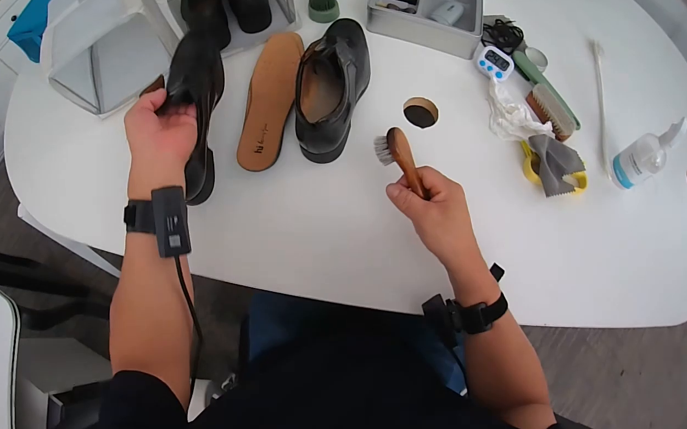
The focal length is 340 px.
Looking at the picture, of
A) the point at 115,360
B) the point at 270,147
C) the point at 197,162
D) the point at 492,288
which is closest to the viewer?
the point at 115,360

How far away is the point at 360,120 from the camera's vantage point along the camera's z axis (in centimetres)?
53.3

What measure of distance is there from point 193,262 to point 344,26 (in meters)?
0.481

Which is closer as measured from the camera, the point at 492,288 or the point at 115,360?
the point at 115,360

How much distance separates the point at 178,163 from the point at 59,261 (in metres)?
1.389

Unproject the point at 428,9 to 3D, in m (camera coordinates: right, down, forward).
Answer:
(0.174, -0.387, 0.545)

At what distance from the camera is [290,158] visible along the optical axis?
0.510 meters

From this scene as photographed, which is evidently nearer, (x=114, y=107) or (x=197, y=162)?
(x=197, y=162)

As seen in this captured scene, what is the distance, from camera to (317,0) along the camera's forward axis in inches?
22.13

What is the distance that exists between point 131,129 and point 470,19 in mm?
680

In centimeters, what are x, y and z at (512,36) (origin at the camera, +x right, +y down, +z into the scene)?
(37.3, -37.3, 58.2)

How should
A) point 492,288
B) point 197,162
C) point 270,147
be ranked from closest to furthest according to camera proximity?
point 492,288, point 197,162, point 270,147

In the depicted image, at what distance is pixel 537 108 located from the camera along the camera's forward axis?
0.538 m

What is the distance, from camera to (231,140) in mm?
510

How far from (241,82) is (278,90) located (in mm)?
73

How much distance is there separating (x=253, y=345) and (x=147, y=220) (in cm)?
39.9

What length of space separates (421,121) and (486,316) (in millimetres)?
331

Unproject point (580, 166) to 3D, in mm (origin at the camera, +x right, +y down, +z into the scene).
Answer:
(432, -86, 494)

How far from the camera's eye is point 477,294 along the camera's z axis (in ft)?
1.197

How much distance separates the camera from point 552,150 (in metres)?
0.494

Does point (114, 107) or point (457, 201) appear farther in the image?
point (114, 107)

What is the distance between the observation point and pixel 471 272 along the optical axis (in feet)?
1.202

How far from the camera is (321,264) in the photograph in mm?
453
